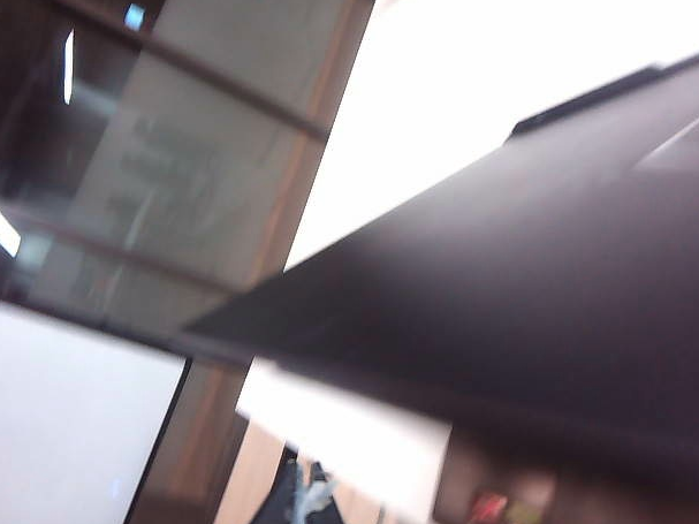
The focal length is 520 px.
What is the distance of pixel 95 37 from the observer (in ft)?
8.112

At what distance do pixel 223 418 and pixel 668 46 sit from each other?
8.033 feet

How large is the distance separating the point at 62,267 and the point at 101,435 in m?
1.355

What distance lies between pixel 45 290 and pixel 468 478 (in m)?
2.451

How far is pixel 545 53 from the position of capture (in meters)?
0.385

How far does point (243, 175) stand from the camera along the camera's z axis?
8.395 feet

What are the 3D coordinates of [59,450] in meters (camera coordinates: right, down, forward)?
(-0.649, 0.422, 1.178)

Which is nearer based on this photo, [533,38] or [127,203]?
[533,38]

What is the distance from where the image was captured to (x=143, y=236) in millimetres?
2416

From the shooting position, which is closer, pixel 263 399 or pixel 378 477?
pixel 378 477

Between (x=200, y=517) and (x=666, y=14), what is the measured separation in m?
2.615

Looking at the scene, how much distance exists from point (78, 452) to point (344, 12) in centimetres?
235.1

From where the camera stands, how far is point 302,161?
265.4 cm

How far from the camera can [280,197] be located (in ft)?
8.596

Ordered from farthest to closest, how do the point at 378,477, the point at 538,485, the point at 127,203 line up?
the point at 127,203 > the point at 378,477 > the point at 538,485

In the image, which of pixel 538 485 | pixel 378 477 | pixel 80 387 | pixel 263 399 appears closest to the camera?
pixel 538 485

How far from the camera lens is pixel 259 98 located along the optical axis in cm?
255.4

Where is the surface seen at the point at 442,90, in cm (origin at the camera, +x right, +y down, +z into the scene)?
(9.1, -16.7, 51.0)

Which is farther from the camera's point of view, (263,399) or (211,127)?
(211,127)

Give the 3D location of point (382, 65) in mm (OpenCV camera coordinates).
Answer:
(44, -260, 693)

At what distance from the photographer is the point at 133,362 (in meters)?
1.245

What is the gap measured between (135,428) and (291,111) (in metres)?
1.793

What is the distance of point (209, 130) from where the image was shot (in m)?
2.507
